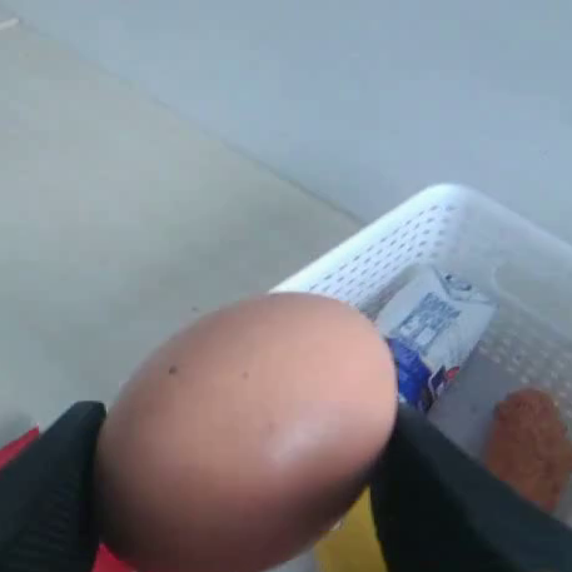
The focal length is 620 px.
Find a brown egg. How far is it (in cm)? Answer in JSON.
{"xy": [240, 443], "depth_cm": 9.0}
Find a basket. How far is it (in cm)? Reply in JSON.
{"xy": [562, 334], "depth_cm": 30.3}
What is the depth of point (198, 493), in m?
0.089
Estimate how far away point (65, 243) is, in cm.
40.7
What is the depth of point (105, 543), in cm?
10.2
